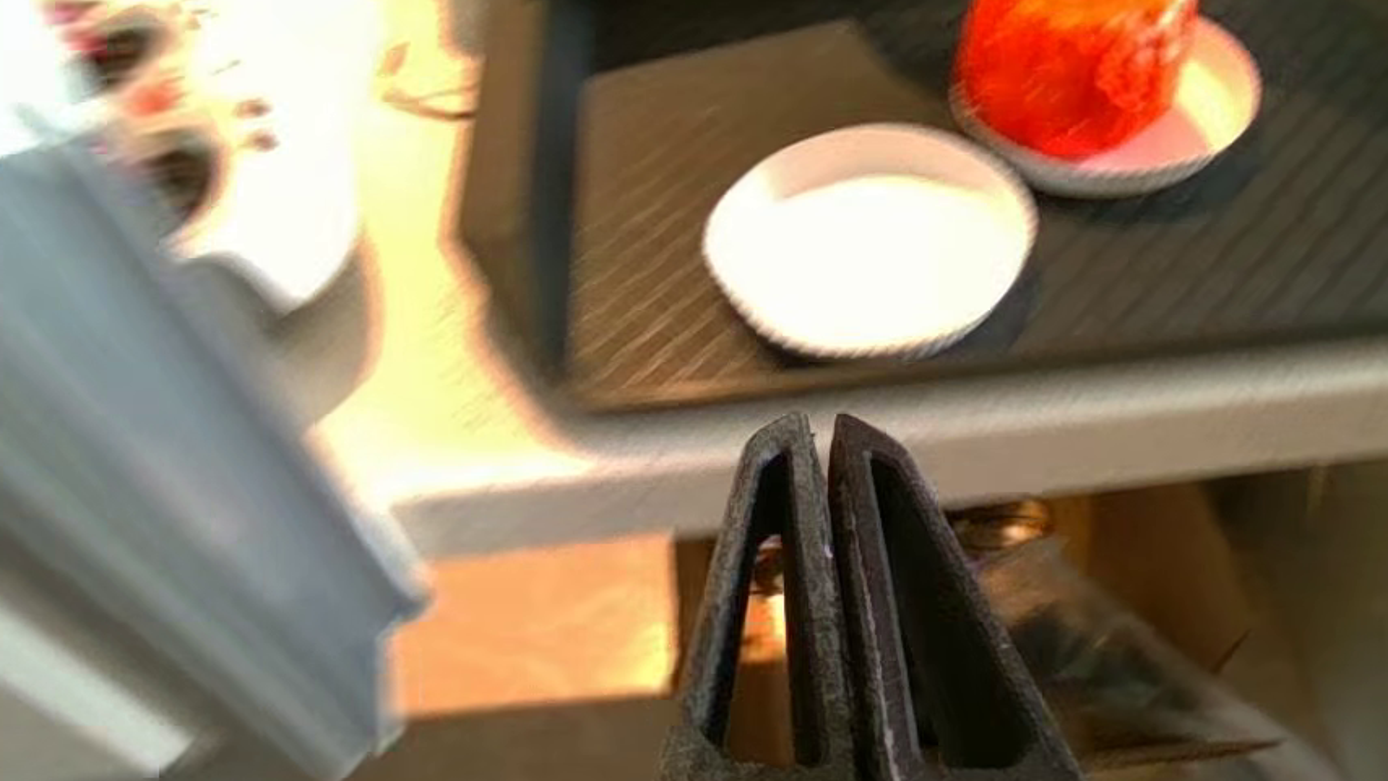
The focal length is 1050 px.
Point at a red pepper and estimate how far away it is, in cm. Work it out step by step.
Pixel: (1073, 38)
Edges: (970, 9), (1180, 73)
Apparent size = √((1180 − 970)² + (73 − 9)²) = 220 px
True size ≈ 7.9 cm
Distance = focal length × true size / apparent size = 1050 × 7.9 / 220 = 37.7 cm
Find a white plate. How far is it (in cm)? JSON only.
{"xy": [1210, 86], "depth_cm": 39.9}
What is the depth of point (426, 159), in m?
0.434
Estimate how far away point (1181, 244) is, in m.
0.373
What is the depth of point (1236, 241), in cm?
37.2
